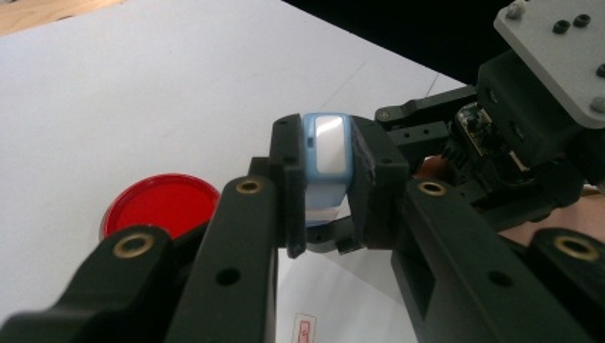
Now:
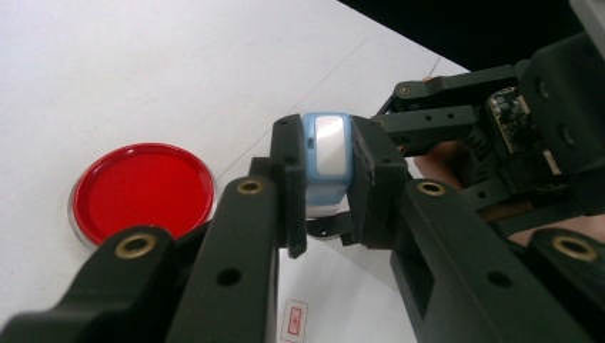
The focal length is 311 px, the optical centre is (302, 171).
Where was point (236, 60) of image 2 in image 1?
[243, 91]
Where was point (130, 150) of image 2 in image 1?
[151, 181]
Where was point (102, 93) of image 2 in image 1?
[124, 130]
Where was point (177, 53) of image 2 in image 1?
[190, 88]
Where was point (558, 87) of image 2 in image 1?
moved
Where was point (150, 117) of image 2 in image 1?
[167, 149]
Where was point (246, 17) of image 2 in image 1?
[251, 50]
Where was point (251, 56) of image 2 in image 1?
[257, 86]
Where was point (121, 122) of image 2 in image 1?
[142, 155]
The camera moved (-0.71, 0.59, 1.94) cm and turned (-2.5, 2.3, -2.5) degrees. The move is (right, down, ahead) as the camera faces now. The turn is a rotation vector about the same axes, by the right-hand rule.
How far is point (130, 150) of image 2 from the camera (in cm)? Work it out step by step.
Same point in image 1: (151, 181)
Lens distortion: small
Without the rotation = (151, 181) rotated by (2.5, -2.3, 2.5) degrees = (135, 160)
Disparity in y = 160 - 150 = 10 px
Pixels from centre = 160 - 171 = -11 px
Depth = (focal length × move down - pixels from centre × move ahead) / disparity = (311 × 0.59 - (-11) × 1.94) / 10 = (183.49 - (-21.34)) / 10 = 204.83 / 10 = 20.5 cm
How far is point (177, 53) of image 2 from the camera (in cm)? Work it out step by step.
Same point in image 1: (190, 88)
Lens distortion: small
Without the rotation = (190, 88) rotated by (2.5, -2.3, 2.5) degrees = (178, 67)
Disparity in y = 67 - 53 = 14 px
Pixels from centre = 67 - 171 = -104 px
Depth = (focal length × move down - pixels from centre × move ahead) / disparity = (311 × 0.59 - (-104) × 1.94) / 14 = (183.49 - (-201.76)) / 14 = 385.25 / 14 = 27.5 cm
